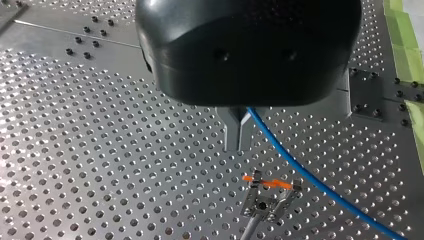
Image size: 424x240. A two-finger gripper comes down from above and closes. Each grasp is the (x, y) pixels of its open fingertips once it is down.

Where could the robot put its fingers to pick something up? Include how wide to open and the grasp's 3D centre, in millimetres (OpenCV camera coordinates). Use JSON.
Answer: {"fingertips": [[252, 146], [301, 207]], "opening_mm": 51, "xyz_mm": [39, 30, 199]}

